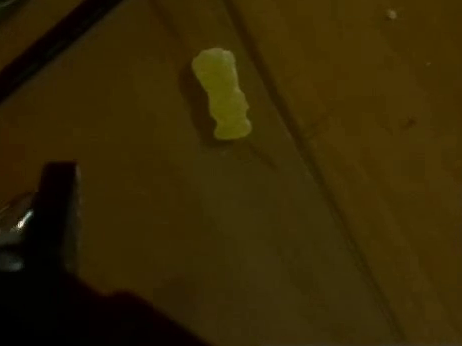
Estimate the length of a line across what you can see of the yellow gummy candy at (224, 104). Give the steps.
Actual size ~ 2.9 cm
Endpoints: (209, 49), (234, 139)
Size in the image = sqrt((234 - 209)**2 + (139 - 49)**2) = 93 px
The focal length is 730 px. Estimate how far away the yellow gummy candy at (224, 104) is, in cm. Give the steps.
Distance from the camera = focal length * actual size / size in the image = 730 * 2.9 / 93 = 22.8 cm
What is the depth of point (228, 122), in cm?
22.6
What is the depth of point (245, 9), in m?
0.221
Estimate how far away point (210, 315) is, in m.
0.247
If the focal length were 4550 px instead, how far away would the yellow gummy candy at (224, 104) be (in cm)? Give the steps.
Distance from the camera = focal length * actual size / size in the image = 4550 * 2.9 / 93 = 141.9 cm
